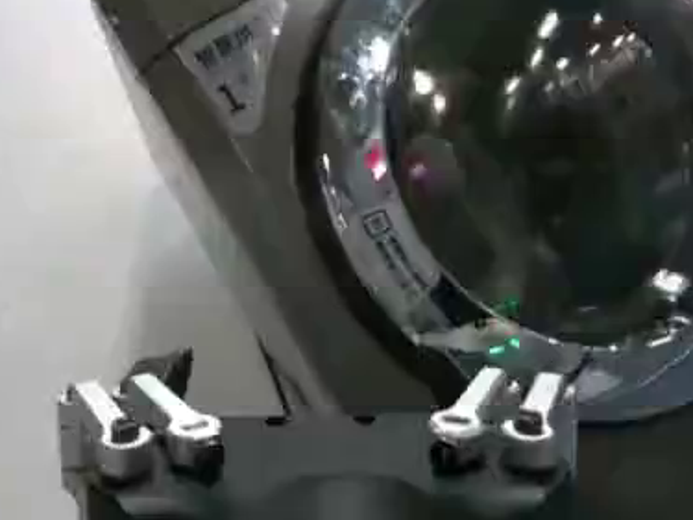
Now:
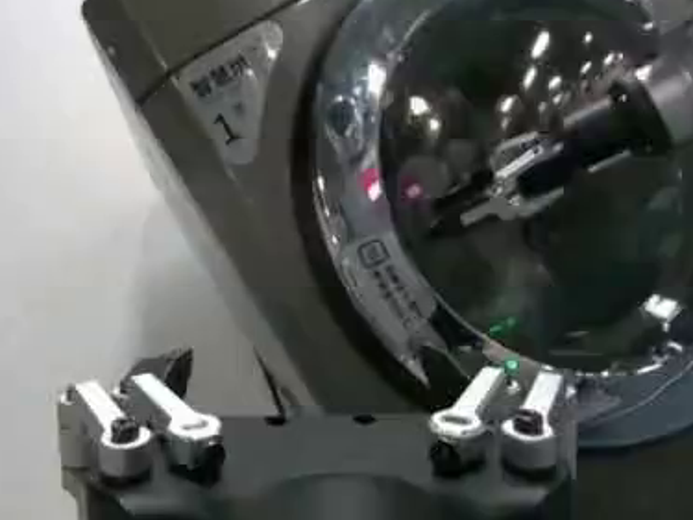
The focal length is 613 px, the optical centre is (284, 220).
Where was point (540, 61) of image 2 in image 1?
[548, 41]
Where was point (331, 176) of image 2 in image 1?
[336, 154]
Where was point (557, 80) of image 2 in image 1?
[564, 61]
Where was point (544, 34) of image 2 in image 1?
[552, 13]
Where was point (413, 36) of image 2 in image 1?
[419, 7]
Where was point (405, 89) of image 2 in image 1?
[410, 64]
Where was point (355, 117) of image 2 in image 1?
[360, 93]
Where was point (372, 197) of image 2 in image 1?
[377, 175]
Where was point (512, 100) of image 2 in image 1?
[518, 80]
